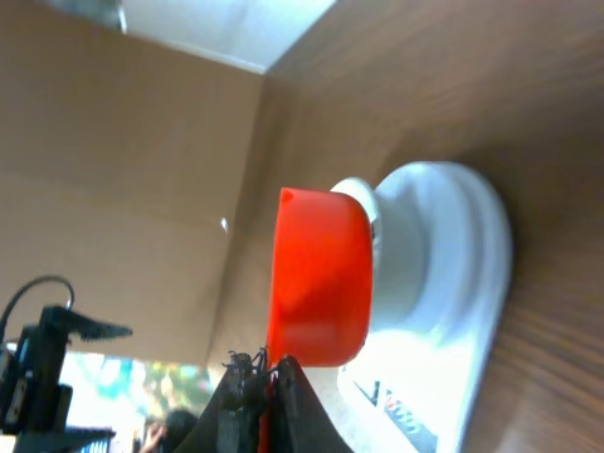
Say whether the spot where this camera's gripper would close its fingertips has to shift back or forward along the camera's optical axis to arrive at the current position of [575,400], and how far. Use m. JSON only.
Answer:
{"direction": "forward", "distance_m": 0.122}

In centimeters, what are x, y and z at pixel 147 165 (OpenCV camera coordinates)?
(-38.7, -15.3, 99.7)

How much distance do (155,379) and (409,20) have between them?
254.0cm

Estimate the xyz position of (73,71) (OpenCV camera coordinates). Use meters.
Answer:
(-0.539, -0.367, 0.919)

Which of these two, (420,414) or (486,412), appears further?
(420,414)

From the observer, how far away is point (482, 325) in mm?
255

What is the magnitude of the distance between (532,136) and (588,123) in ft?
0.114

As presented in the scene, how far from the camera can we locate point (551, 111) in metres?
0.261

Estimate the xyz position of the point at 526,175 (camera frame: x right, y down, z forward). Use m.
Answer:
(0.142, -0.032, 0.269)

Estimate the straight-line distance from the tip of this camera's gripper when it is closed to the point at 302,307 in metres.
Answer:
0.019

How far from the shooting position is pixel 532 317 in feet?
0.810

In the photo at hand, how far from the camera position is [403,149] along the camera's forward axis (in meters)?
0.407

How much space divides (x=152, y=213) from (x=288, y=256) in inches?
38.61

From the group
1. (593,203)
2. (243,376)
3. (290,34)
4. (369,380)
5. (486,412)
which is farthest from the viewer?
(290,34)

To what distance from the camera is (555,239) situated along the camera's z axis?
9.58 inches

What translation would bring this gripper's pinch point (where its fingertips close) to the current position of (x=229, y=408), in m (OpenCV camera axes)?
(-0.005, -0.005, -0.029)

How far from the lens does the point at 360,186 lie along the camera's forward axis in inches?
11.30

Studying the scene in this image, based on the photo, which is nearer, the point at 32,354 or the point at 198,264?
the point at 32,354

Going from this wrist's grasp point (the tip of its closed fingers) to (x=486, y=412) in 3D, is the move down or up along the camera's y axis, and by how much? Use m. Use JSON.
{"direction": "down", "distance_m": 0.082}

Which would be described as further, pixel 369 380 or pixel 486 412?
pixel 369 380

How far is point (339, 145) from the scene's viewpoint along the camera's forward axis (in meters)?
0.552

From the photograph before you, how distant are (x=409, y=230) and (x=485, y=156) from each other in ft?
0.282

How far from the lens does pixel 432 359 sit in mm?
282

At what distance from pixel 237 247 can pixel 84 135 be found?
0.454 m

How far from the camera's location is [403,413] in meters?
0.305

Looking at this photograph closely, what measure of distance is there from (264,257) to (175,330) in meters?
0.458

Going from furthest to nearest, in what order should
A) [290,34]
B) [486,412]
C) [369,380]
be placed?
[290,34]
[369,380]
[486,412]
